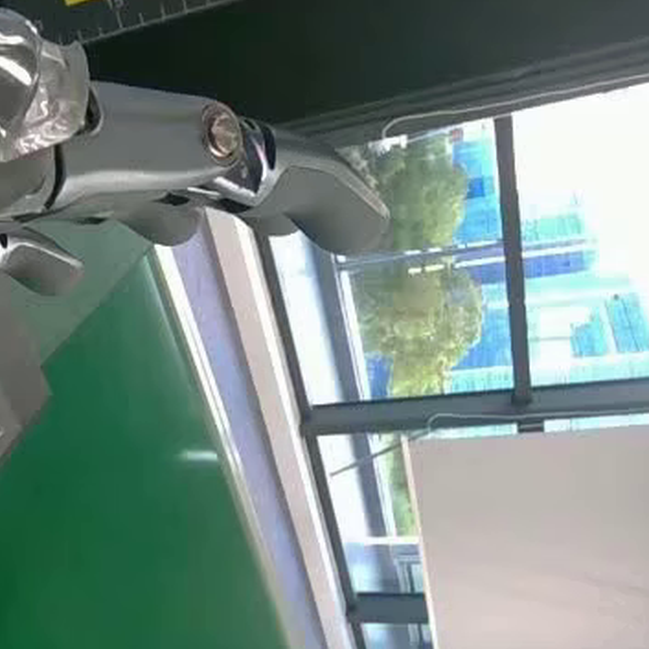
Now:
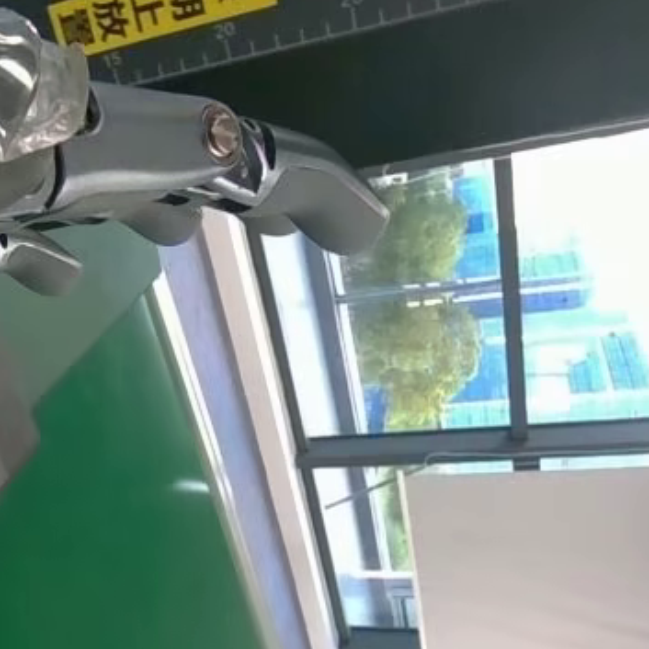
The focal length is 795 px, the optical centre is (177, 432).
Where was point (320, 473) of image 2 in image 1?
[324, 440]
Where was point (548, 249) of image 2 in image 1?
[551, 211]
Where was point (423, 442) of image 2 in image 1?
[427, 406]
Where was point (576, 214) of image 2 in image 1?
[577, 173]
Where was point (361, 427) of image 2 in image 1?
[364, 394]
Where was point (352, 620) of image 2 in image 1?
[358, 586]
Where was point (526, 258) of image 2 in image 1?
[529, 221]
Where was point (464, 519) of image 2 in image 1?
[469, 483]
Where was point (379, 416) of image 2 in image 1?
[382, 384]
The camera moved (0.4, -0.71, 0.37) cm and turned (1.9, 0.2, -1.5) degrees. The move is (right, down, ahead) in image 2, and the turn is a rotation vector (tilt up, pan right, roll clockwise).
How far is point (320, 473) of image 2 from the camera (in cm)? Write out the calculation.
Match in image 1: (324, 440)
Lens distortion: small
With the camera's turn undone = (324, 440) rotated by (-1.9, -0.2, 1.5) degrees = (321, 470)
Disparity in y = 470 − 473 = -3 px, too small to triangulate
Depth by eye ≈ 323.3 cm
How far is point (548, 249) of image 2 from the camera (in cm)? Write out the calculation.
Match in image 1: (551, 211)
Lens distortion: small
With the camera's turn undone = (551, 211) rotated by (-1.9, -0.2, 1.5) degrees = (550, 249)
Disparity in x = 550 − 548 = 2 px, too small to triangulate
Depth by eye ≈ 246.6 cm
